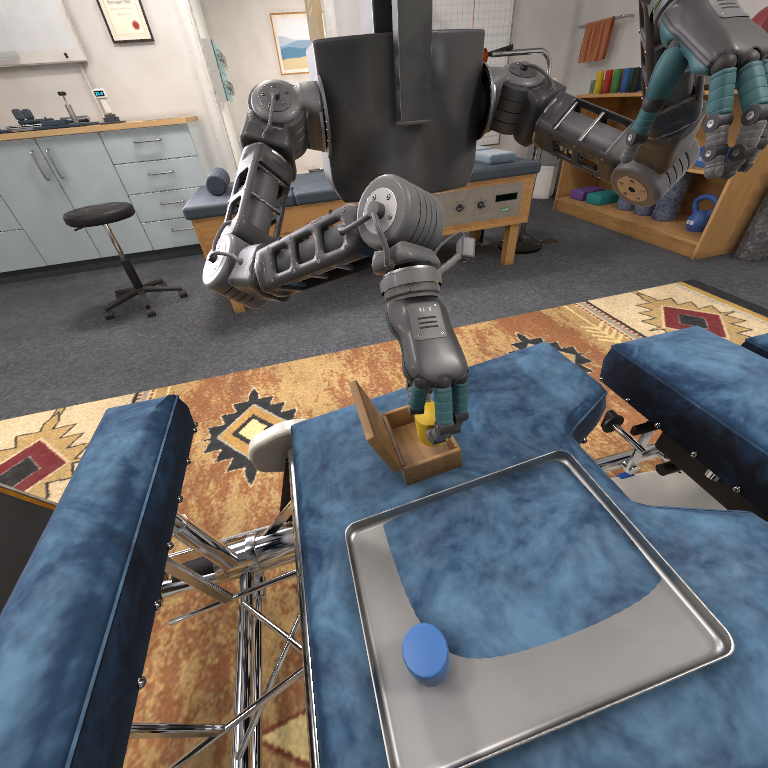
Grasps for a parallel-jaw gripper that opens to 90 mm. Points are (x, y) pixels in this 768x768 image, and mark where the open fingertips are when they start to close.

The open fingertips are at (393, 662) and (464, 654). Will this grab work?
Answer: Yes

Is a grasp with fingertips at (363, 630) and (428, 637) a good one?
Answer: No

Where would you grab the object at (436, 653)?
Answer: [[399, 677], [457, 640]]

